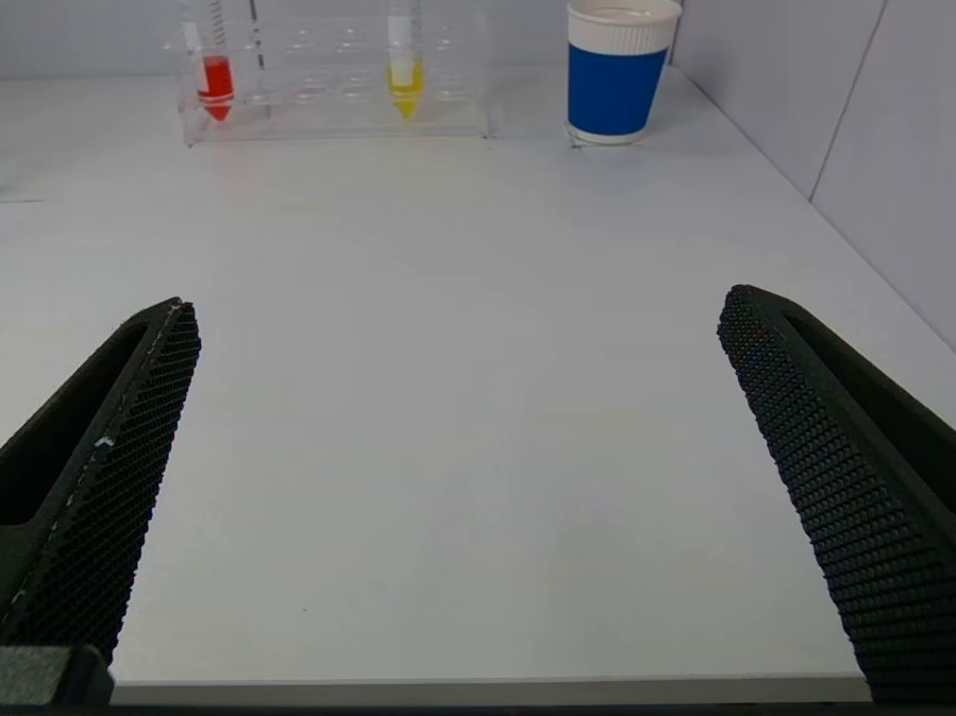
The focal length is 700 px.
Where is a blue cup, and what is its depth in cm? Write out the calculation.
Position in the image: (620, 23)
Edge pixels: (568, 68), (663, 69)
Apparent span = sqrt((663 - 568)^2 + (69 - 68)^2) = 95 px
True span ≈ 6.5 cm
Depth = focal length * true span / apparent span = 700 * 6.5 / 95 = 47.9 cm
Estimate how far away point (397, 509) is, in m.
0.259
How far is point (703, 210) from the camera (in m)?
0.433
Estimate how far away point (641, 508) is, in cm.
25.6
